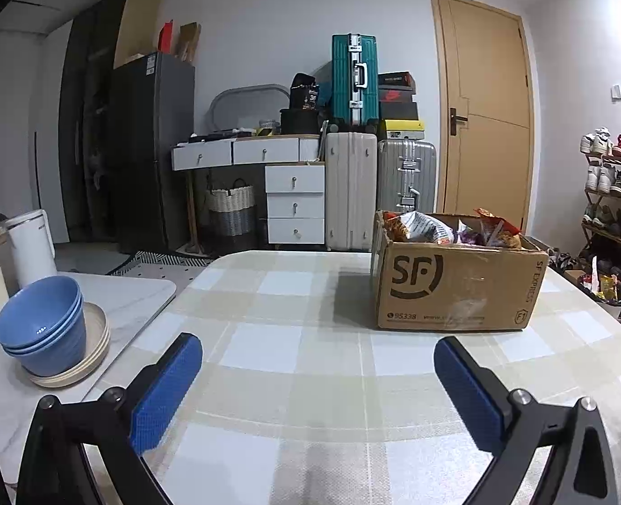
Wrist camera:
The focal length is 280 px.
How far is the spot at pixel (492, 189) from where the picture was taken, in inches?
Its depth is about 92.3 inches.
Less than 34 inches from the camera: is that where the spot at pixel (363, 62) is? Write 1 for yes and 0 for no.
0
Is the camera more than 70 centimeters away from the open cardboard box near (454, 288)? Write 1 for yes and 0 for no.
0
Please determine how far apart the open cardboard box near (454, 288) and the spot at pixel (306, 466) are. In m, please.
Just about 0.269 meters.
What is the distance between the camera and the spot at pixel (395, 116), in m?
The camera is 1.834 meters from the spot at pixel (395, 116).
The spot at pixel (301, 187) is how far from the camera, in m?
That's 1.951 meters.
